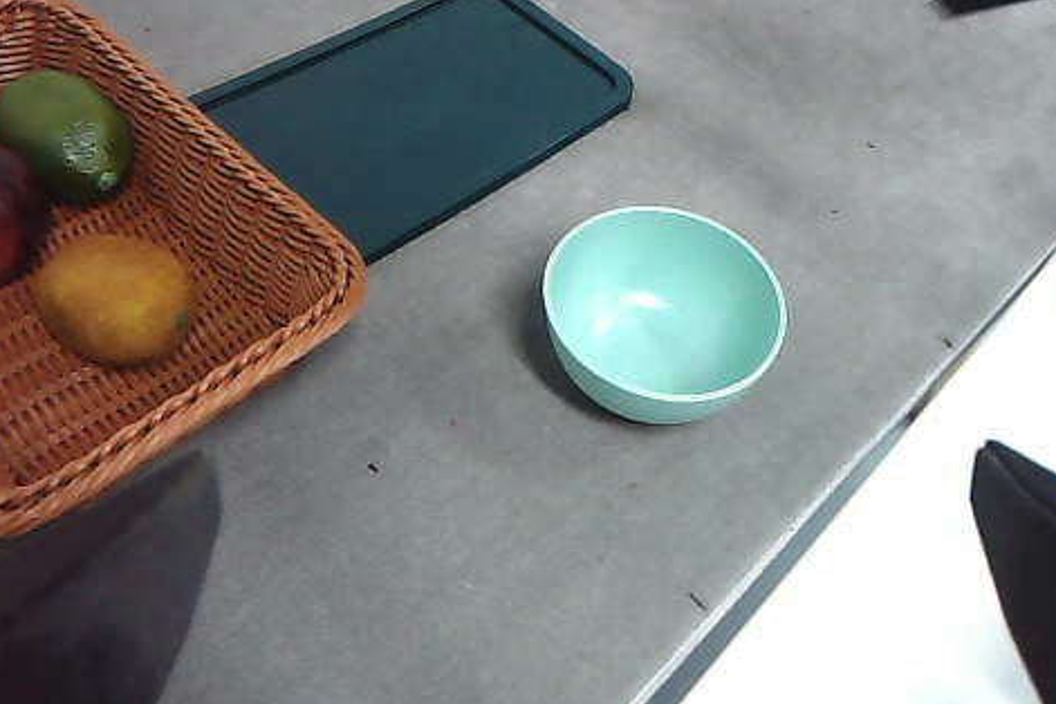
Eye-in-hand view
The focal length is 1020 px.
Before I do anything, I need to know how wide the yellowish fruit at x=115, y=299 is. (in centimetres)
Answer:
6.8 cm
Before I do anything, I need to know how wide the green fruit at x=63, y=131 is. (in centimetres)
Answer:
4.9 cm
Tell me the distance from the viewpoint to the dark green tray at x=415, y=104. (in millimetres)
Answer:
637 mm
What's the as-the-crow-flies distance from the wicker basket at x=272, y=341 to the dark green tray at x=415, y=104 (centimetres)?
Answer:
24.1 cm
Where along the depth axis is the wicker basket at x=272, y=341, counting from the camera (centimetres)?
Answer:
43.4 cm
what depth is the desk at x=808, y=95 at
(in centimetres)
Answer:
70.5 cm
